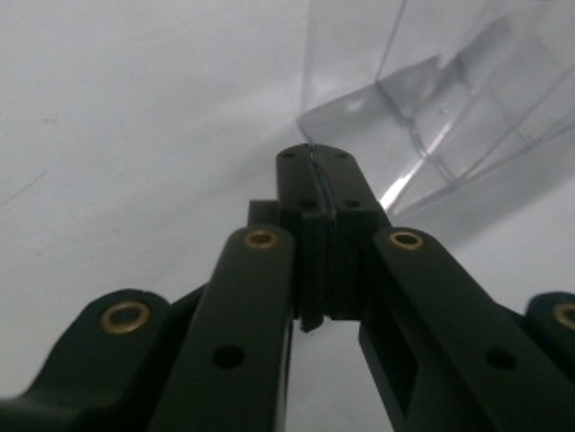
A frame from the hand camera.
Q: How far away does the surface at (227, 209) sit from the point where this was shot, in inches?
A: 6.0
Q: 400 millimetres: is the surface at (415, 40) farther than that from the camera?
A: no
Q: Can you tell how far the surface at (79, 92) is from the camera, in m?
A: 0.171
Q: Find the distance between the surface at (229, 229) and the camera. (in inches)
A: 5.9
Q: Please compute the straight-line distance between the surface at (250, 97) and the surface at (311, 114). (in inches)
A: 1.1
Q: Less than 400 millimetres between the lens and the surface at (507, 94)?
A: yes
